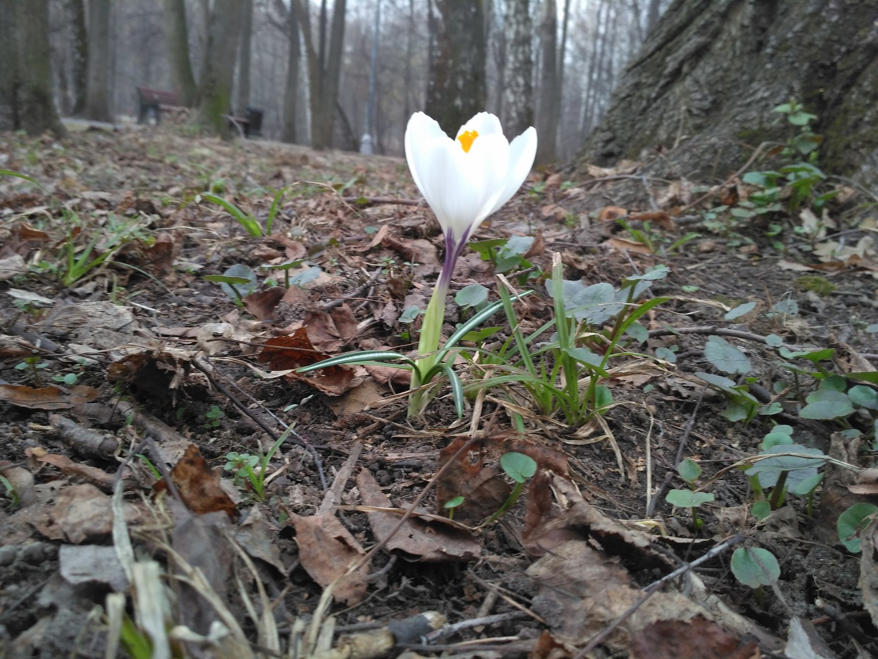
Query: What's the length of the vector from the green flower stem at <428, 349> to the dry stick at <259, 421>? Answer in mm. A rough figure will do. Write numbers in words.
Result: Sixty-six millimetres
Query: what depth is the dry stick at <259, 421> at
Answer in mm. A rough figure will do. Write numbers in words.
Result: Two hundred sixty-nine millimetres
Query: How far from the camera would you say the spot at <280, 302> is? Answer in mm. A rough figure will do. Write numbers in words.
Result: Three hundred fifty-eight millimetres
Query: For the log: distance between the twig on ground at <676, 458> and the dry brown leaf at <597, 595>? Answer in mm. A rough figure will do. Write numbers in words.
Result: Eighty-six millimetres
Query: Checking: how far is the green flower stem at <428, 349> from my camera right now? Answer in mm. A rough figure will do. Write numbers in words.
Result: Two hundred sixty-five millimetres
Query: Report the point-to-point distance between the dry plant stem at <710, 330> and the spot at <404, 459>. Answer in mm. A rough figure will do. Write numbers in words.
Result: One hundred sixty-one millimetres
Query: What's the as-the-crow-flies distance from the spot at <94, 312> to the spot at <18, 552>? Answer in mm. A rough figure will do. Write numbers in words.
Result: One hundred fifty-three millimetres
